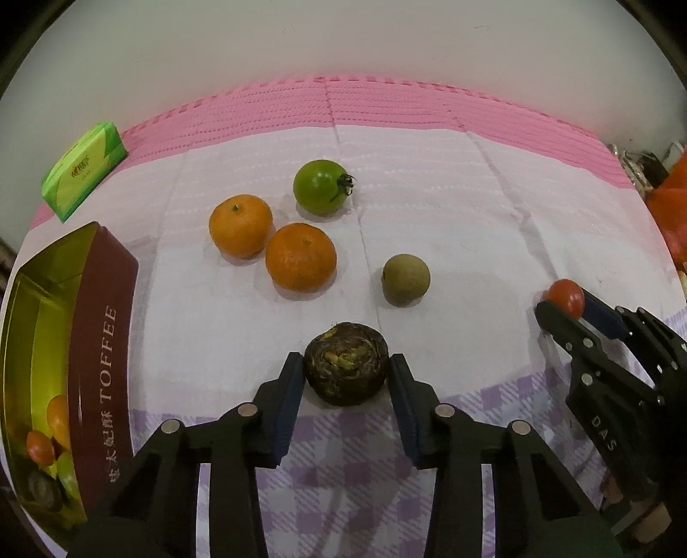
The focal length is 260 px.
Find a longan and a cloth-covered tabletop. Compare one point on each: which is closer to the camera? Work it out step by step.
Longan: at (405, 279), depth ≈ 13.2 cm
Cloth-covered tabletop: at (451, 223), depth ≈ 17.3 cm
Depths: 13.2 < 17.3
Closer: longan
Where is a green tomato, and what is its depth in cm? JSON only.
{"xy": [321, 186], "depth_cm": 15.0}
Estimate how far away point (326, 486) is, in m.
0.102
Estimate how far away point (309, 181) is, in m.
0.150
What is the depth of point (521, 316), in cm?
14.3
